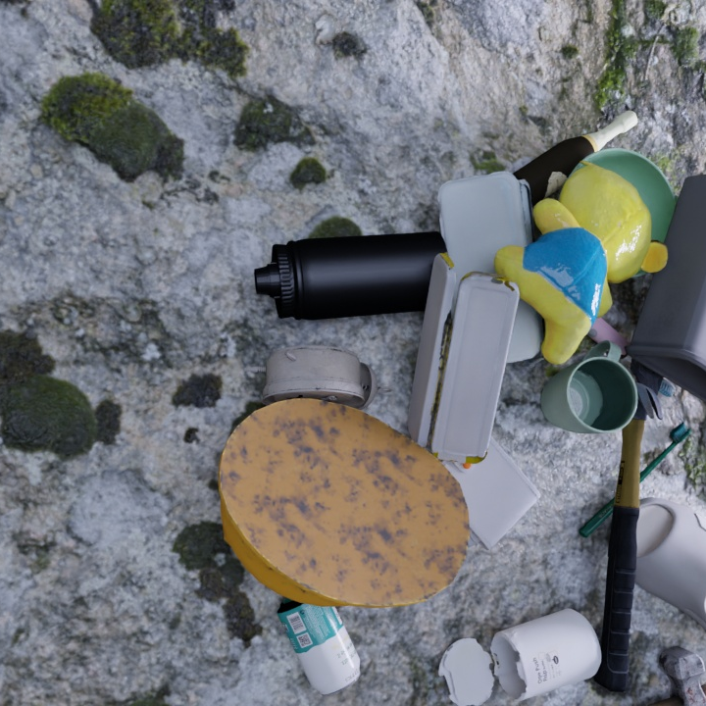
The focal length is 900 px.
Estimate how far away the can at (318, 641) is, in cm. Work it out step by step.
Opposite edges: (287, 599), (330, 694)
True size ≈ 10.6 cm
Size in the image = √((330 − 287)² + (694 − 599)²) = 104 px
Distance = focal length × true size / size in the image = 900 × 10.6 / 104 = 91.7 cm
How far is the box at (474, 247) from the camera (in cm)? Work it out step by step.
Opposite edges: (493, 172), (511, 363)
True size ≈ 21.6 cm
Size in the image = √((511 − 493)² + (363 − 172)²) = 192 px
Distance = focal length × true size / size in the image = 900 × 21.6 / 192 = 101.2 cm
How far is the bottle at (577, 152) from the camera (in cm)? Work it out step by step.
Opposite edges: (529, 185), (636, 114)
True size ≈ 15.4 cm
Size in the image = √((636 − 529)² + (185 − 114)²) = 128 px
Distance = focal length × true size / size in the image = 900 × 15.4 / 128 = 108.3 cm
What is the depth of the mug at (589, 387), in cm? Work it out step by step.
Opposite edges: (540, 396), (637, 396)
True size ≈ 10.9 cm
Size in the image = 637 − 540 = 97 px
Distance = focal length × true size / size in the image = 900 × 10.9 / 97 = 101.1 cm
